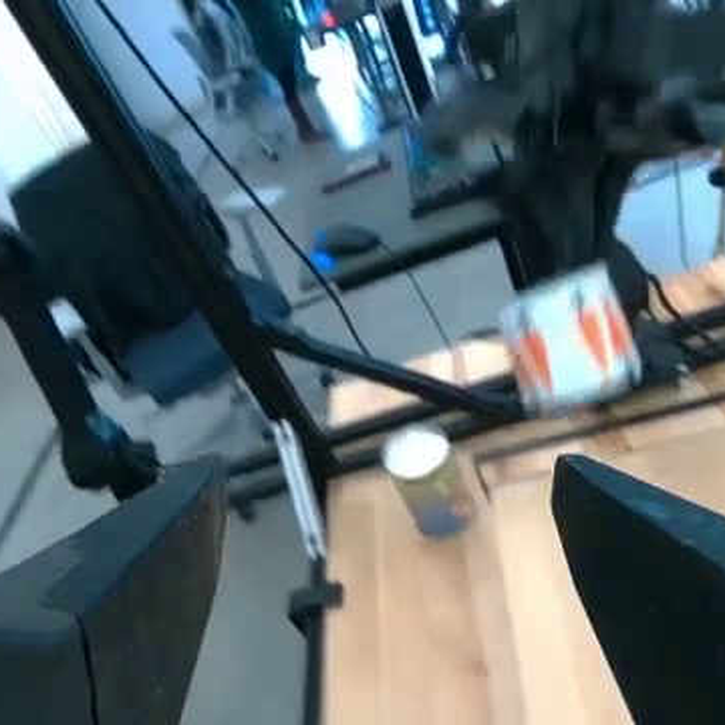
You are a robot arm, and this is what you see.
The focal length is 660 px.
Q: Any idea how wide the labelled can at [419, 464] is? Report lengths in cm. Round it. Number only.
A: 6
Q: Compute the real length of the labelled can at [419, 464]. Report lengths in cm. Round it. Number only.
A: 12
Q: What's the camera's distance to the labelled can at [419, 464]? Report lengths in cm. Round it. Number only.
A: 63
